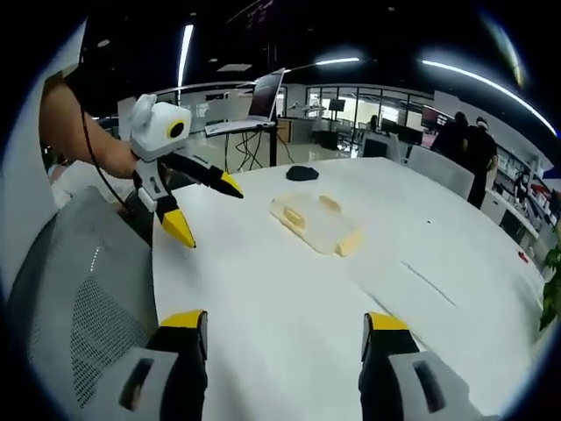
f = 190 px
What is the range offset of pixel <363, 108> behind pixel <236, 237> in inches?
148.0in

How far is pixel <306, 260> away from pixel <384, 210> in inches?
10.9in

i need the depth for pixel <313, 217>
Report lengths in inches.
14.4in

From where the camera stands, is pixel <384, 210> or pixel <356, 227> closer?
pixel <356, 227>

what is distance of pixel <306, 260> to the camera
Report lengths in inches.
10.9in

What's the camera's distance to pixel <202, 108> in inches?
168.1in

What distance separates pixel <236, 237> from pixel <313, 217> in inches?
6.1in

